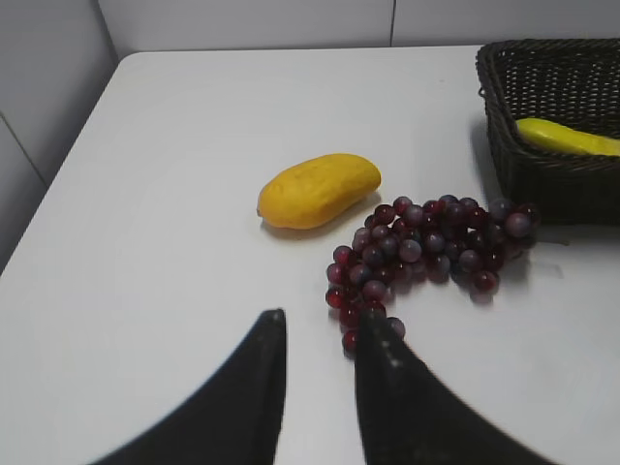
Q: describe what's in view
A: A gripper's two dark fingers point at a white tabletop with a bunch of dark red grapes, a yellow oblong fruit, and a black basket holding something yellow.
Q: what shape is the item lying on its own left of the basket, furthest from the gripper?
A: Oblong with rounded ends
Q: checking depth order, the spot at pixel (324, 29) or the pale-yellow oblong fruit near (320, 190) nearer the camera?
A: the pale-yellow oblong fruit near (320, 190)
Q: Work out whether the spot at pixel (314, 427) or the spot at pixel (209, 268) is the more distant one.
A: the spot at pixel (209, 268)
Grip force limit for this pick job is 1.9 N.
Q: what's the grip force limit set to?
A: The grip force limit is 1.9 N.
Q: The spot at pixel (345, 33): more than 30 centimetres from the lens or not? (Y/N)
A: Y
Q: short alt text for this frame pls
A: Gripper over fruit on white table
Q: Given the spot at pixel (331, 263) and the banana near (567, 139), return the one farther from the camera.
A: the banana near (567, 139)
